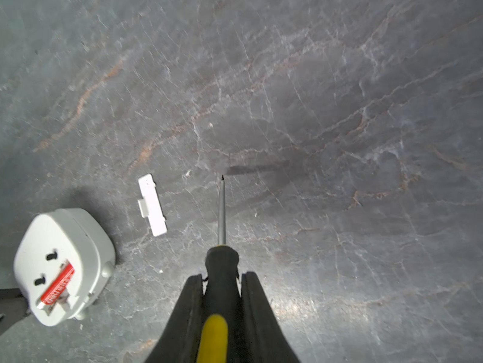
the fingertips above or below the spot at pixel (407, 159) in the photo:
below
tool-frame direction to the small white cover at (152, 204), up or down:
down
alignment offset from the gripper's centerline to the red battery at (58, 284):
15.9 centimetres to the left, 8.8 centimetres down
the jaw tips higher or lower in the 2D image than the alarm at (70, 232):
lower
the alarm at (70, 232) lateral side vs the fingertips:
left
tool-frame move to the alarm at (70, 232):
15.1 centimetres to the left, 4.9 centimetres down, 9.3 centimetres forward
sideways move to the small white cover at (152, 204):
7.2 centimetres to the left
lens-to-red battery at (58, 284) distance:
19.6 centimetres
